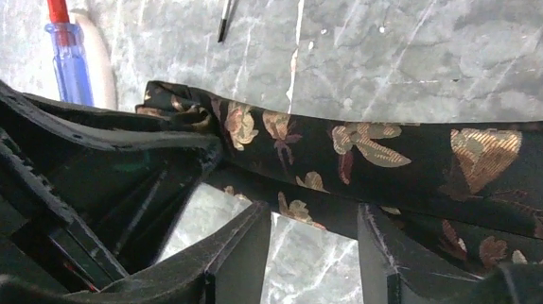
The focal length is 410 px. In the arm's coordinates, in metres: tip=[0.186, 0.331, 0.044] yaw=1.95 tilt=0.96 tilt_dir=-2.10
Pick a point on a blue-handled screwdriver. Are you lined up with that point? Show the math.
Blue-handled screwdriver: at (66, 34)
Going straight down, the gripper lands at: (346, 201)
Gap right in the image: about -0.246 m
Gap up in the image: about 0.084 m
Image right, in the arm's axes = (cos(yaw), sin(yaw)) = (cos(1.95), sin(1.95)) = (-0.370, 0.929)
Image up, in the arm's axes = (-sin(yaw), cos(yaw)) = (-0.929, -0.370)
Move = gap right * image right + gap up * image up = -0.246 * (-0.370, 0.929) + 0.084 * (-0.929, -0.370) = (0.013, -0.260) m
Goal = tip + move = (0.186, 0.331) + (0.013, -0.260) = (0.199, 0.071) m
Distance to move = sqrt(0.013^2 + (-0.260)^2) = 0.260 m
Lined up (within 0.02 m)? 0.260 >= 0.02, so no
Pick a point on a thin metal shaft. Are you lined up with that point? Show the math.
Thin metal shaft: at (222, 34)
Going straight down, the gripper lands at: (346, 201)
Gap right in the image: about -0.089 m
Gap up in the image: about 0.073 m
Image right, in the arm's axes = (cos(yaw), sin(yaw)) = (cos(1.95), sin(1.95)) = (-0.370, 0.929)
Image up, in the arm's axes = (-sin(yaw), cos(yaw)) = (-0.929, -0.370)
Move = gap right * image right + gap up * image up = -0.089 * (-0.370, 0.929) + 0.073 * (-0.929, -0.370) = (-0.035, -0.110) m
Goal = tip + move = (0.186, 0.331) + (-0.035, -0.110) = (0.151, 0.221) m
Distance to move = sqrt((-0.035)^2 + (-0.110)^2) = 0.115 m
Lined up (within 0.02 m)? 0.115 >= 0.02, so no
